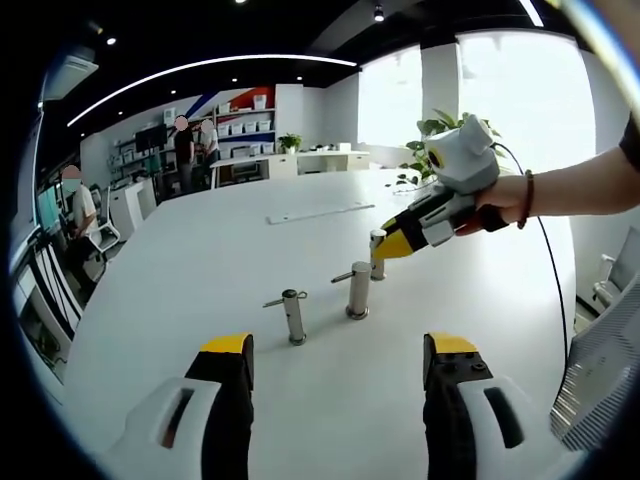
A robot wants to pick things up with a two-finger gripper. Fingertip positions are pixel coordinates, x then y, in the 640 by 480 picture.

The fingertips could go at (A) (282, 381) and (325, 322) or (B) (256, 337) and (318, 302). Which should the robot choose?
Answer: B

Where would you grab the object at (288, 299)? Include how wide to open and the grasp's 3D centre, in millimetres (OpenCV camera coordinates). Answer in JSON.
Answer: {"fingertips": [[268, 343], [311, 298]], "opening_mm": 68, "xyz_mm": [-39, 69, 183]}

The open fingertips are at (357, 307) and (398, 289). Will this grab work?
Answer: No

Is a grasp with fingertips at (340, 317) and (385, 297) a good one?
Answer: No

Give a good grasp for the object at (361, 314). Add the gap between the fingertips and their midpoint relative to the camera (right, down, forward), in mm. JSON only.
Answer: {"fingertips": [[321, 295], [378, 292]], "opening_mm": 59, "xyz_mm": [17, 52, 213]}

